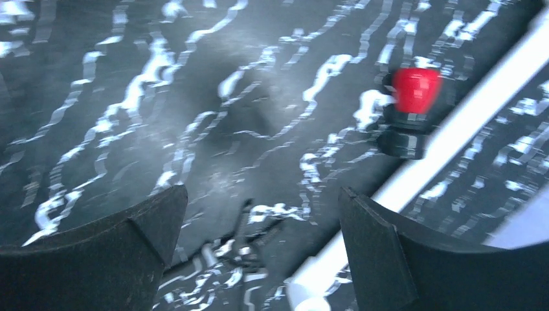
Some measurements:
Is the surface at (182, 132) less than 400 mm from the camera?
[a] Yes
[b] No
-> [a]
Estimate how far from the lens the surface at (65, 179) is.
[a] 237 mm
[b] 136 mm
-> [a]
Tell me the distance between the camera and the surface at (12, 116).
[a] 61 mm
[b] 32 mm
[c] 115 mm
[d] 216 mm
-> [d]
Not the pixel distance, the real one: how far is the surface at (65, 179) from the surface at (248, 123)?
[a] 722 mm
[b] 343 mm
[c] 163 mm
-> [c]
